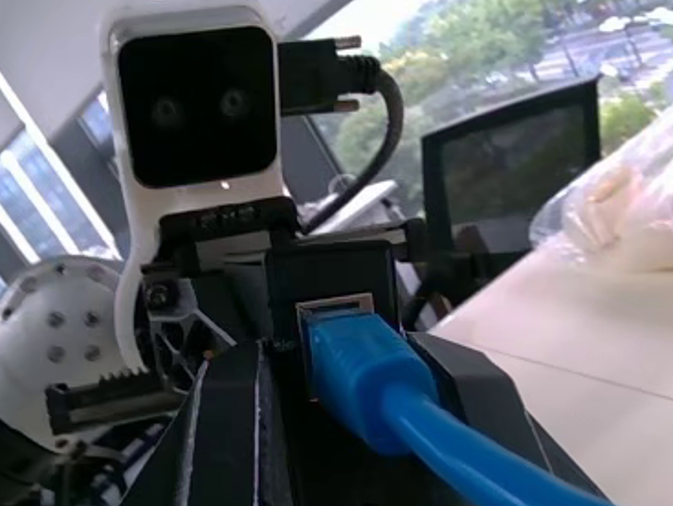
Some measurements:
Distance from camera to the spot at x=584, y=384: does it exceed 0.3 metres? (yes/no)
Yes.

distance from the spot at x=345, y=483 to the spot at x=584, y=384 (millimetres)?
Around 414 millimetres.

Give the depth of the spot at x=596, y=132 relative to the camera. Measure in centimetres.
Depth: 92.1 centimetres.

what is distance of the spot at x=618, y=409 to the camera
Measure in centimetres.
Maybe 43.1 centimetres.

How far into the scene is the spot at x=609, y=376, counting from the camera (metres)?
It's about 0.463 metres away.

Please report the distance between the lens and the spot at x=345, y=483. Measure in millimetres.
About 94 millimetres from the camera.

